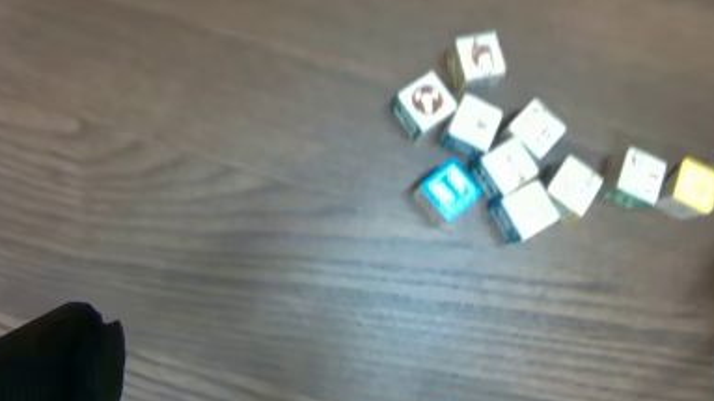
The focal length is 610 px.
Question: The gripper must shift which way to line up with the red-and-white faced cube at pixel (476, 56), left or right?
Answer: right

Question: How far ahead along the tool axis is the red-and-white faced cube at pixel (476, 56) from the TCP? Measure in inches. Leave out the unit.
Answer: 12.8

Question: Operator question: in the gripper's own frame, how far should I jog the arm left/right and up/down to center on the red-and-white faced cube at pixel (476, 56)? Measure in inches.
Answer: right 2.0 and down 2.7

